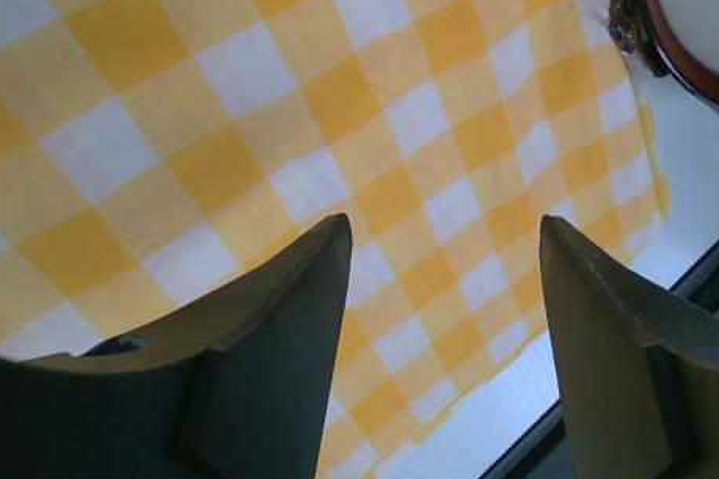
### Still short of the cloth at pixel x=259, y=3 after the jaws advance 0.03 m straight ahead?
yes

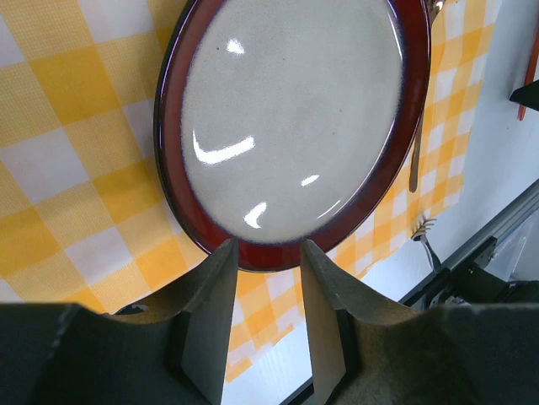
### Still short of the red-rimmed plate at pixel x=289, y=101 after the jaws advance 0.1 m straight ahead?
no

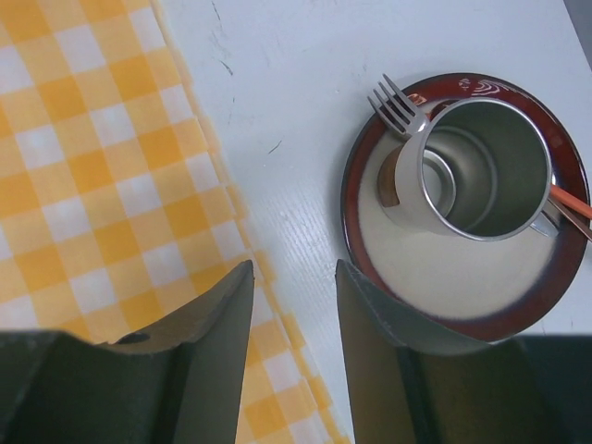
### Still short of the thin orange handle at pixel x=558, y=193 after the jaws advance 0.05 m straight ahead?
yes

